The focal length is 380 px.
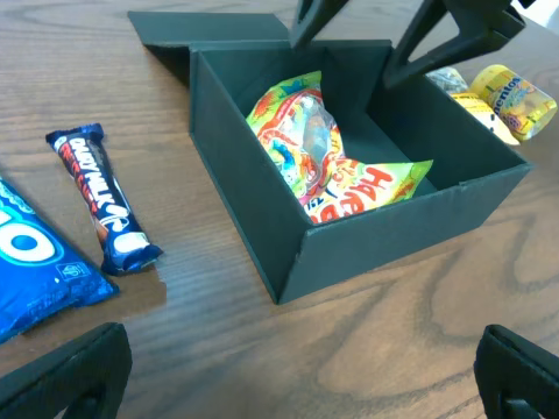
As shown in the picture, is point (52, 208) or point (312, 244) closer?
point (312, 244)

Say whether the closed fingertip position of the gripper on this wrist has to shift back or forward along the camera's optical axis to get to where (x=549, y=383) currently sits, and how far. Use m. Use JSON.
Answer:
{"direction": "back", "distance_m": 0.030}

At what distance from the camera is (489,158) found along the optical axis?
0.297 m

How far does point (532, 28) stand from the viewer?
0.796 meters

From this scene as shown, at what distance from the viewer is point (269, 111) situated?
0.996 ft

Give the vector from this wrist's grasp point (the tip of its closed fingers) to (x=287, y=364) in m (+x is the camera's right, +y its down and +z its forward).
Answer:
(0.000, 0.057, 0.126)

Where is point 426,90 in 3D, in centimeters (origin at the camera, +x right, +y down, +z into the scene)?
(13.5, -10.9, 33.8)

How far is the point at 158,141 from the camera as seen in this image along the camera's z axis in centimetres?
32.7

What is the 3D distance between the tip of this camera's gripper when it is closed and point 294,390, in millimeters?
135

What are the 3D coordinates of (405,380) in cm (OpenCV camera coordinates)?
(7.7, 10.5, 22.6)

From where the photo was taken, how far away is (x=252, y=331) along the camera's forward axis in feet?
0.756

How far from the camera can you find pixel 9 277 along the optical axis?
191mm

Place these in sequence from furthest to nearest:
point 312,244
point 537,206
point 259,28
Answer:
point 259,28, point 537,206, point 312,244

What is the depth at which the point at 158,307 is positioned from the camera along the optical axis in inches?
9.05

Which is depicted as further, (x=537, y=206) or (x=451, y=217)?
(x=537, y=206)

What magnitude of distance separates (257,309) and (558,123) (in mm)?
517

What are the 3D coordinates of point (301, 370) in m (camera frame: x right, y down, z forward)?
(0.013, 0.094, 0.219)

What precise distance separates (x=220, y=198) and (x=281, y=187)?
106 mm

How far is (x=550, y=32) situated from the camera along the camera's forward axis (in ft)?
2.633

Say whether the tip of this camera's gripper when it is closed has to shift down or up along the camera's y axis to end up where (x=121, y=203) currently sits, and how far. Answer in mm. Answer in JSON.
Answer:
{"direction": "up", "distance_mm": 38}

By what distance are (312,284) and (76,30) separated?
385 mm

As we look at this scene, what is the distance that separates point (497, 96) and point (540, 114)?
52 mm

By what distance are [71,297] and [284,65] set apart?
0.236m

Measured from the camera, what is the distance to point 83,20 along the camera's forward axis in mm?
437

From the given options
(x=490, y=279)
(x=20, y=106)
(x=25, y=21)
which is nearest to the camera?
(x=490, y=279)

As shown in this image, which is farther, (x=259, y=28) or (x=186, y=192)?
(x=259, y=28)

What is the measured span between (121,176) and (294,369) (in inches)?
7.46
